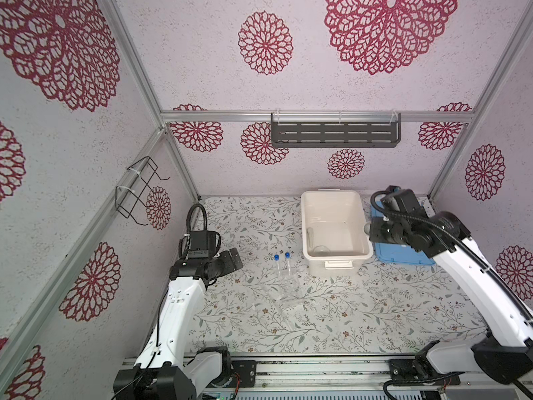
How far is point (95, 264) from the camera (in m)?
0.676
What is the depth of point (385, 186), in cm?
126.7
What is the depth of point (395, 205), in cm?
52.1
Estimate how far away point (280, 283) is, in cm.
94.6
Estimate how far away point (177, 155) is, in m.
1.069
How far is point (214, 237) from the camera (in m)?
0.656
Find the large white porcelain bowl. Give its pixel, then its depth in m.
(321, 250), 1.021 m
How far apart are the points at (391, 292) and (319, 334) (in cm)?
31.0
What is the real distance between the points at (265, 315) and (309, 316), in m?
0.153
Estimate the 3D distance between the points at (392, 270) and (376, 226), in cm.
43.4
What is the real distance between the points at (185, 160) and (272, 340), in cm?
83.5
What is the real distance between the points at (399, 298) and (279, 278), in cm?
45.0
